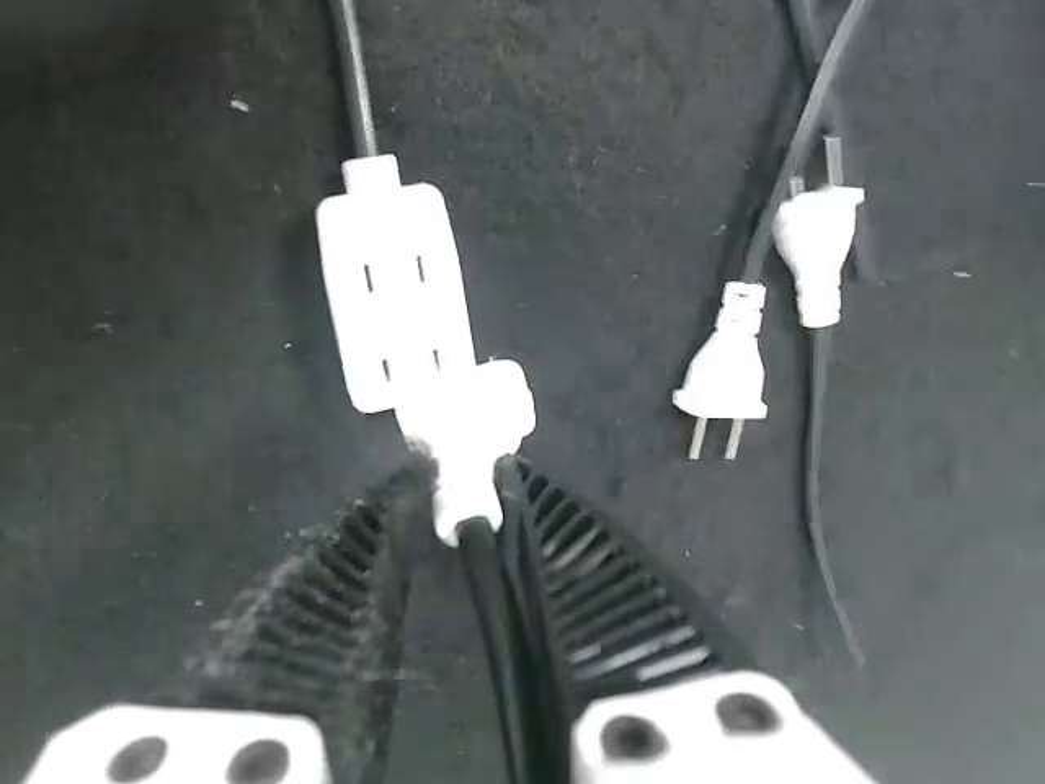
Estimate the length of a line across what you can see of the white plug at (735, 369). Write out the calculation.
Real size ≈ 2.1 cm
Opposite edges: (687, 370), (762, 369)
Size in the image = √((762 - 687)² + (370 - 369)²) = 75 px
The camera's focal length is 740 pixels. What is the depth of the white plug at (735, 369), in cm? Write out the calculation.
Depth = focal length · real size / size in the image = 740 · 2.1 / 75 = 20.7 cm
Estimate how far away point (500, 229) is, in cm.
18.5
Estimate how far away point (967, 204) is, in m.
0.230
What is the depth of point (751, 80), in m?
0.194
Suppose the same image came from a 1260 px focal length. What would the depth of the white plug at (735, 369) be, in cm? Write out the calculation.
Depth = focal length · real size / size in the image = 1260 · 2.1 / 75 = 35.3 cm
